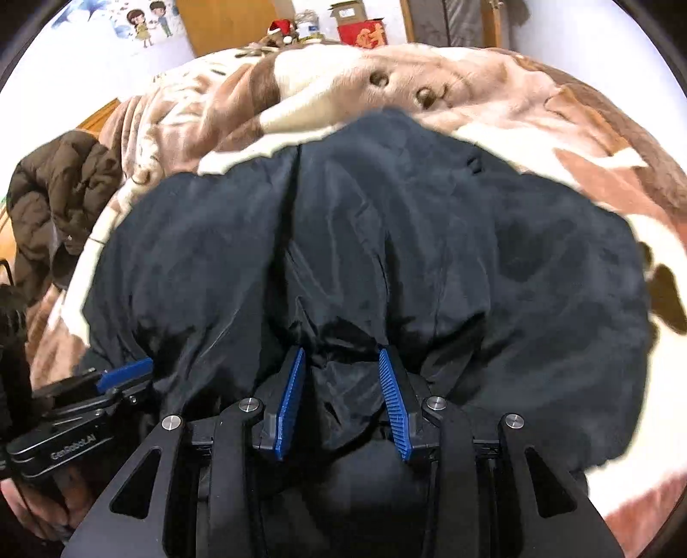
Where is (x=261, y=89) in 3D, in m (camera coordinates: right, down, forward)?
(-0.136, -0.337, 0.340)

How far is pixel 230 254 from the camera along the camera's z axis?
13.8 cm

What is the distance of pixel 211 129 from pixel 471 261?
50.7cm

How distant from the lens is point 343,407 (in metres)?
0.105

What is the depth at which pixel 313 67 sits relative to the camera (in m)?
0.309

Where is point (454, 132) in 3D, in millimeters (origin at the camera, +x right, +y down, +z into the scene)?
(142, -197, 271)

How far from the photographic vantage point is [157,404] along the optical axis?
13.3cm

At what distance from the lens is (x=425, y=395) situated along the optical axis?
0.079 m

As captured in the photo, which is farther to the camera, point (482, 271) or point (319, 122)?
point (319, 122)

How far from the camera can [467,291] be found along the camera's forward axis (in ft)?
0.343

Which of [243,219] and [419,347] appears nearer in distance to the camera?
[419,347]

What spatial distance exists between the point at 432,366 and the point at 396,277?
43 millimetres

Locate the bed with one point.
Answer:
[558, 128]

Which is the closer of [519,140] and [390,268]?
[390,268]

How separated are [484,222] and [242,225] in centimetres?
13.0

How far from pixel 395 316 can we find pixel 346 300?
2.3 cm

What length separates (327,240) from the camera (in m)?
0.127

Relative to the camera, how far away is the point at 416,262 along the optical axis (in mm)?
114
